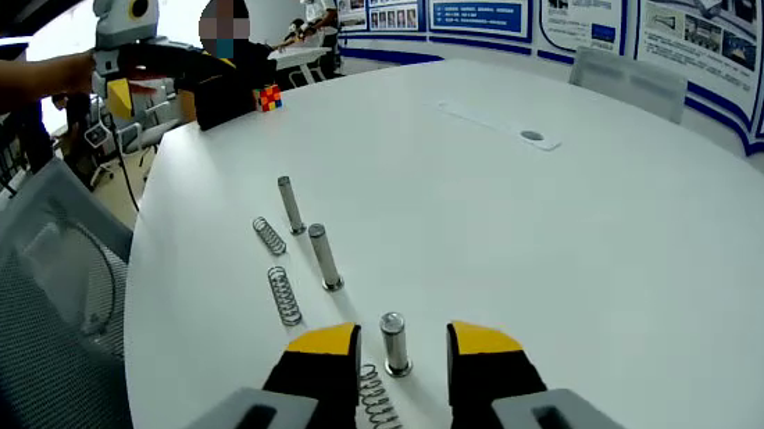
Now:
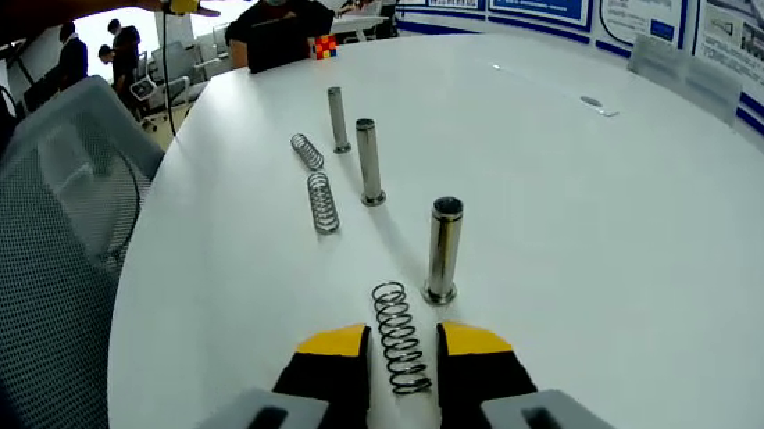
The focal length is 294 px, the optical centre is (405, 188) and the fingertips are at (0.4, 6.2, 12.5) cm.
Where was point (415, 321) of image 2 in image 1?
[387, 393]
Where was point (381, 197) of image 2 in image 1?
[339, 283]
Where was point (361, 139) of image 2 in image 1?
[314, 243]
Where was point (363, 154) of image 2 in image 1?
[317, 251]
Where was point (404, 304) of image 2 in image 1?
[378, 381]
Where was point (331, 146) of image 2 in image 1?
[288, 227]
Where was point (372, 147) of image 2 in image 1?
[325, 245]
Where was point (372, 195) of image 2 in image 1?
[331, 281]
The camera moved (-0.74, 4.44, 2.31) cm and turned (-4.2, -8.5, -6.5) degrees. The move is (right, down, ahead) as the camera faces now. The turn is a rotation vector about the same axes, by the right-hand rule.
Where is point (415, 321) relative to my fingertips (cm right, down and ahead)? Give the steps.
Match in image 1: (387, 393)
Lens distortion: too large to triangulate
Estimated depth ≈ 12.6 cm
Right of the camera ≈ 0.5 cm
Down from the camera ≈ 6.2 cm
From the fingertips = (right, down, depth) − fingertips = (0.5, 6.2, 12.6) − (0.4, 6.2, 12.5) = (0.1, 0.0, 0.1) cm
Between the fingers? yes
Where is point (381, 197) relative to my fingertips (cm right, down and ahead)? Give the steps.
Match in image 1: (339, 283)
Lens distortion: small
Without the rotation = (339, 283) rotated by (4.2, 8.5, 6.5) degrees = (376, 253)
Disparity in y = 253 − 197 = 56 px
Pixels from centre = 253 − 188 = 65 px
Depth = (focal length × move down − pixels from centre × move ahead) ÷ disparity = (294 × 4.44 − 65 × 2.31) ÷ 56 = (1305.36 − 150.15) ÷ 56 = 1155.21 ÷ 56 = 20.6 cm
Right of the camera = (x − centre x) × depth ÷ focal length = (381 − 405) × 20.6 ÷ 294 = -1.7 cm
Down from the camera = (y − centre y) × depth ÷ focal length = (197 − 188) × 20.6 ÷ 294 = 0.6 cm
From the fingertips = (right, down, depth) − fingertips = (-1.7, 0.6, 20.6) − (0.4, 6.2, 12.5) = (-2.1, -5.6, 8.1) cm
Between the fingers? no
